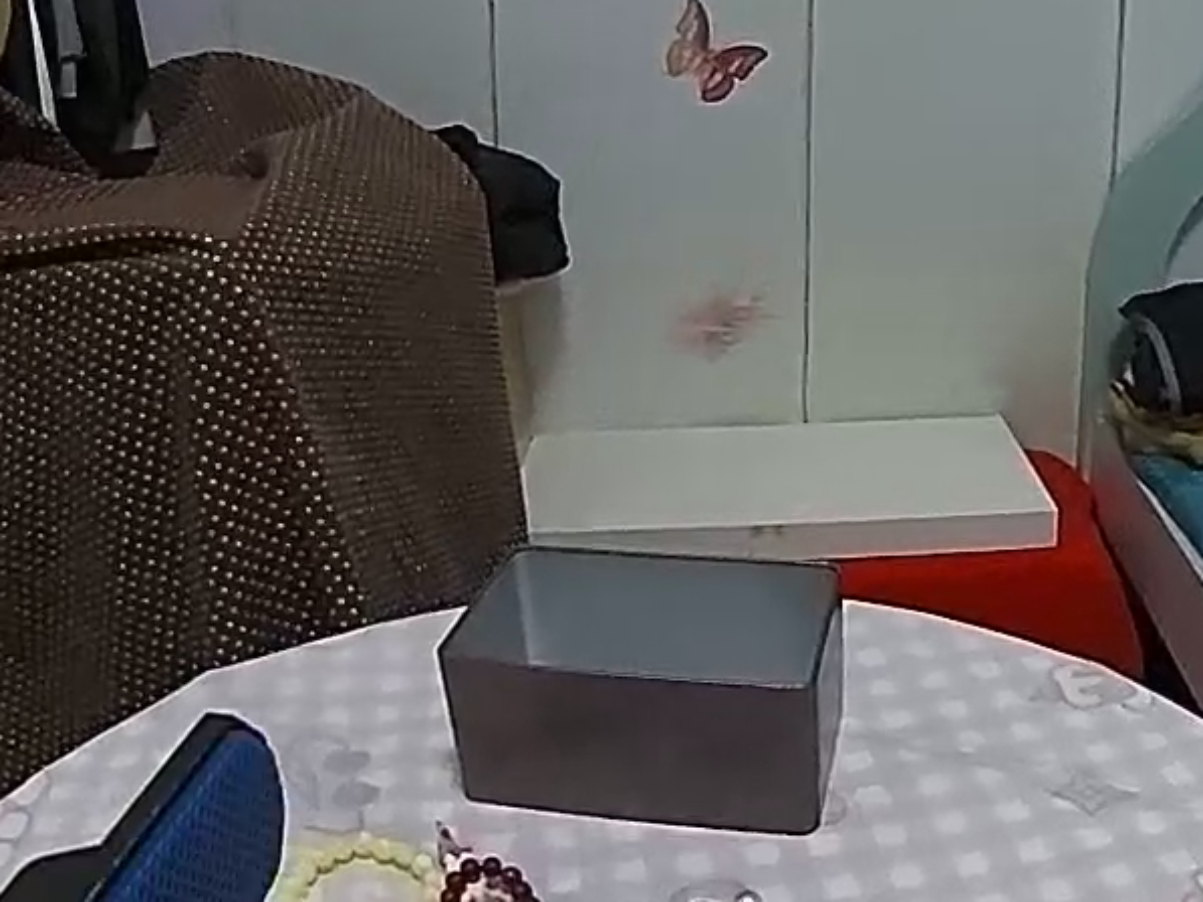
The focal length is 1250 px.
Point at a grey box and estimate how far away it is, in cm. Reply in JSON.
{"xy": [611, 687], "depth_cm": 43.4}
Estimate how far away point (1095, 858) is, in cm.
42.4
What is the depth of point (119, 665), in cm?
89.3
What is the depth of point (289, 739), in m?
0.498
